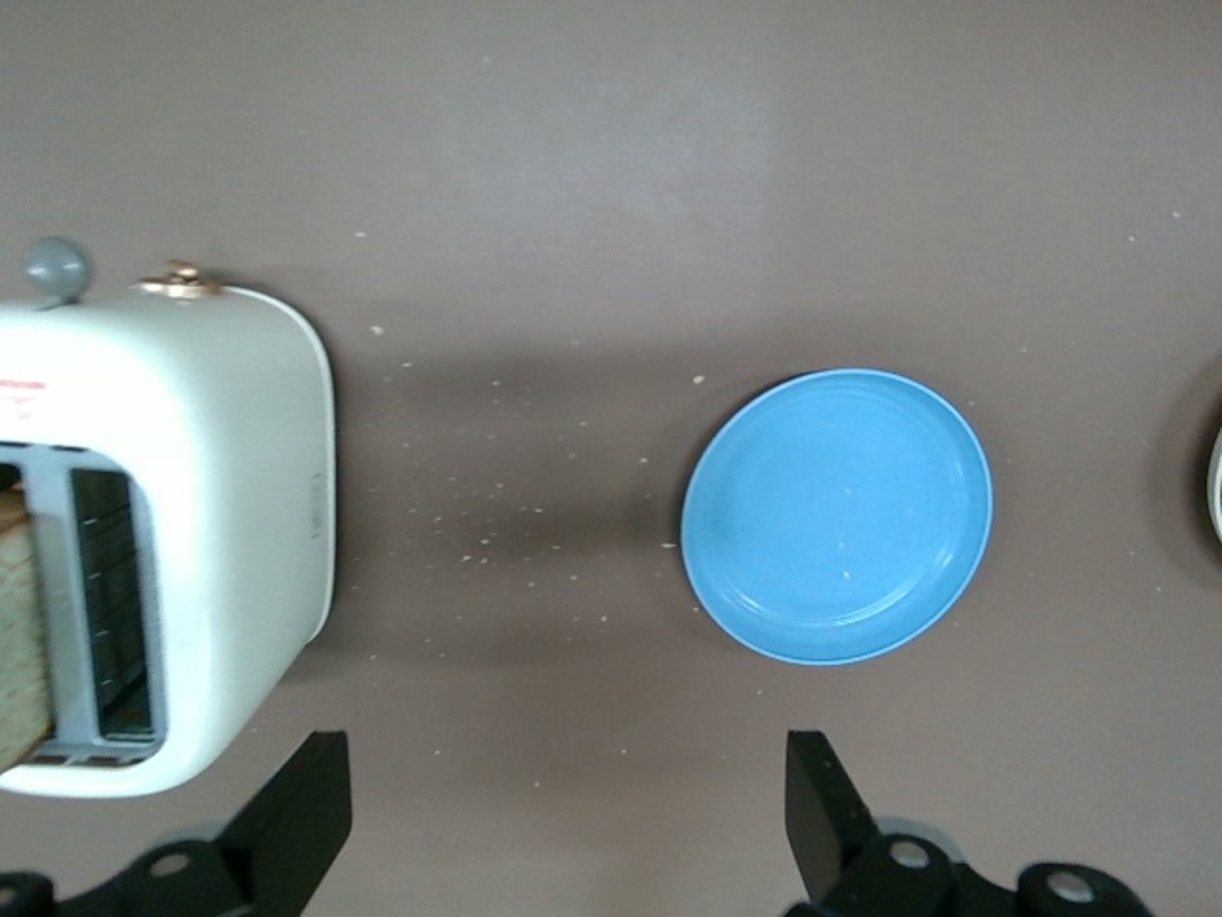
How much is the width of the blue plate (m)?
0.199 m
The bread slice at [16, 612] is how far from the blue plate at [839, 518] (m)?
0.432 m
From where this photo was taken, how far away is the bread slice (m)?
0.299 m
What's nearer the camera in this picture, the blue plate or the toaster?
The toaster
